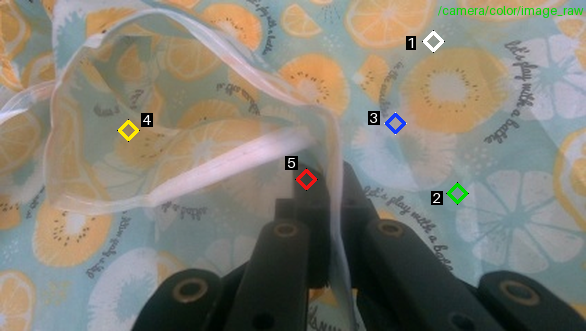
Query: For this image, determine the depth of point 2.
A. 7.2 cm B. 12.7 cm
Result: B
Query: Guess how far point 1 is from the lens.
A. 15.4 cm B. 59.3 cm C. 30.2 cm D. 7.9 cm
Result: A
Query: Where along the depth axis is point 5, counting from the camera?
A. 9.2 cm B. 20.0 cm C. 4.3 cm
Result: A
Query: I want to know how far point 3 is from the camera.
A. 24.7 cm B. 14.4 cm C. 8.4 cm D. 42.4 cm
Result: B
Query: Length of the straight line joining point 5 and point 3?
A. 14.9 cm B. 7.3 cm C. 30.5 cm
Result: B
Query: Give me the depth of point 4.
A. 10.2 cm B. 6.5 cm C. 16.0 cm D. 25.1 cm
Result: C
